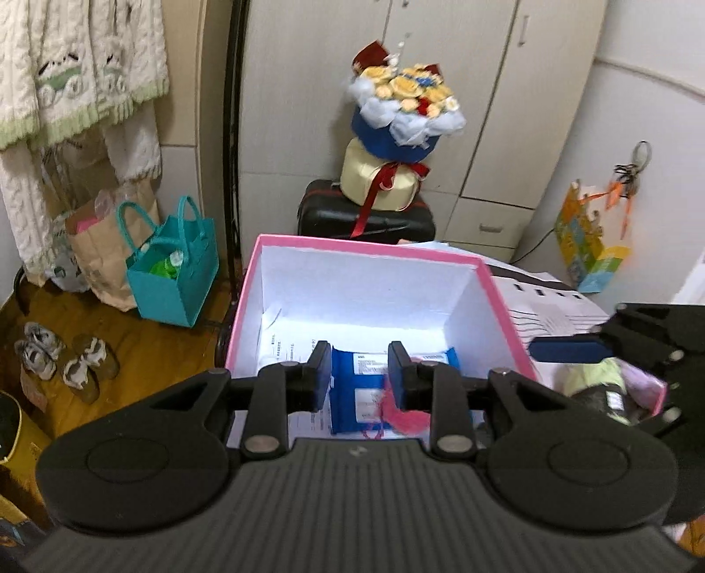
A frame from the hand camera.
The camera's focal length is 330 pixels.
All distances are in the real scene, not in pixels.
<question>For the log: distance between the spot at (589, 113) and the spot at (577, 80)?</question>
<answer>From the spot at (589, 113) to the spot at (577, 80) it is 12.4cm.</answer>
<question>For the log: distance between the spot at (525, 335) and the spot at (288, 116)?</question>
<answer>From the spot at (525, 335) to the spot at (288, 116) it is 78.0cm.</answer>
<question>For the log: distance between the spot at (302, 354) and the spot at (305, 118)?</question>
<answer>From the spot at (302, 354) to the spot at (305, 118) it is 72.6cm.</answer>
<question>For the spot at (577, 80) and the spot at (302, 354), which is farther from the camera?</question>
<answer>Measured from the camera, the farther of the spot at (577, 80) and the spot at (302, 354) is the spot at (577, 80).</answer>
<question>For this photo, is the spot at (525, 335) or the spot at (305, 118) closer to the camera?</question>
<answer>Of the spot at (305, 118) and the spot at (525, 335), the one nearer the lens is the spot at (525, 335).</answer>
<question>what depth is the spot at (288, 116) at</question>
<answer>The camera's distance to the spot at (288, 116) comes out to 81.7cm.</answer>
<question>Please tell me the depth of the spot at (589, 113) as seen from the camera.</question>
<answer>Along the camera's viewing axis, the spot at (589, 113) is 81.9cm out.</answer>
